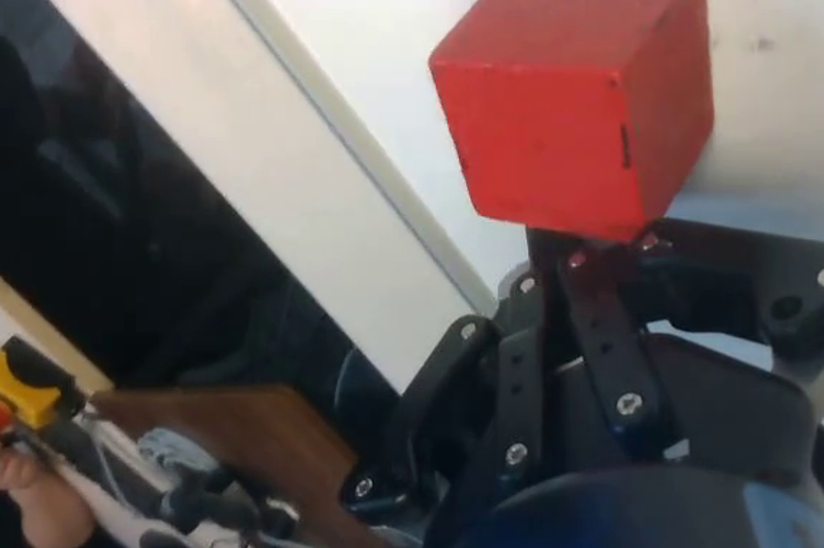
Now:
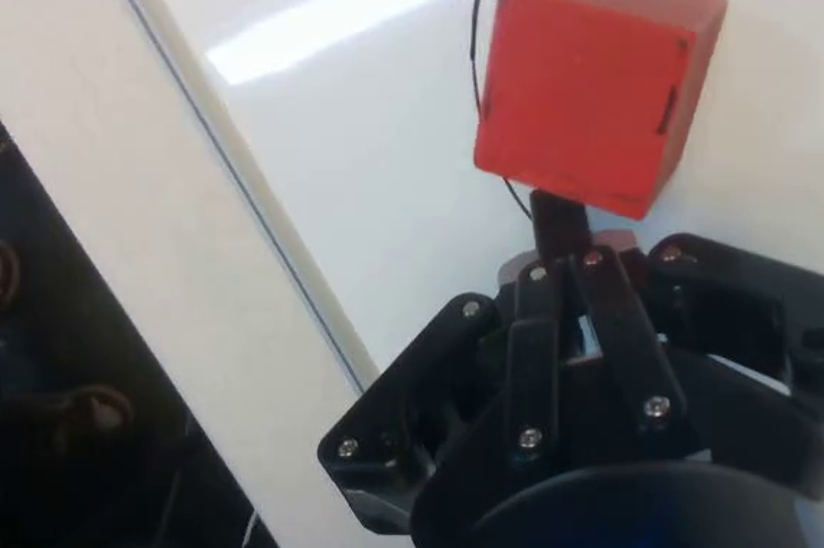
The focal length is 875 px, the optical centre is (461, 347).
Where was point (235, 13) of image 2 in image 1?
out of view
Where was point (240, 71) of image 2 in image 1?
out of view
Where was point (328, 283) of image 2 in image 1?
[298, 40]
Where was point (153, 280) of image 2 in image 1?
[137, 52]
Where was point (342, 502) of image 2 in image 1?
[380, 279]
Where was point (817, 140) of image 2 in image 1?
out of view
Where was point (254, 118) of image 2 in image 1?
out of view
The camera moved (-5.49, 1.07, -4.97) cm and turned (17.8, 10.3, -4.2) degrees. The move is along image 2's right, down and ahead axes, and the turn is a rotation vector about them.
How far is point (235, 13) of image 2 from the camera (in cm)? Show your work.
In image 1: out of view, so can't triangulate
Depth ≈ 32.2 cm
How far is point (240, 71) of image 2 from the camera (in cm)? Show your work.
In image 1: out of view, so can't triangulate
Depth ≈ 33.4 cm
